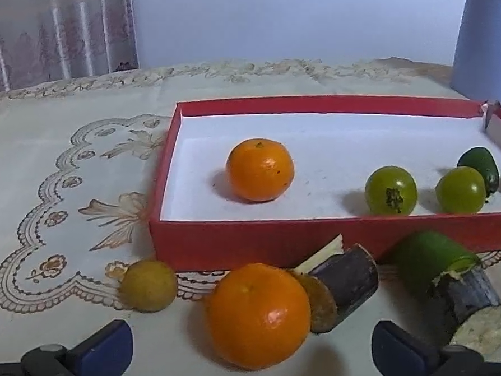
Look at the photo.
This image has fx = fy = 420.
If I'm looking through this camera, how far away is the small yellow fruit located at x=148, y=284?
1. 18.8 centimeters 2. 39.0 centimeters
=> 1
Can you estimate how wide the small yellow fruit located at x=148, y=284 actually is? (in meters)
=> 0.028 meters
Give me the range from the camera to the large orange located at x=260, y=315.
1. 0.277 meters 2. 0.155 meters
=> 2
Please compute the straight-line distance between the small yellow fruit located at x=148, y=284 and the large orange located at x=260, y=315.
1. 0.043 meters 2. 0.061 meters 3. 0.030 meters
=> 2
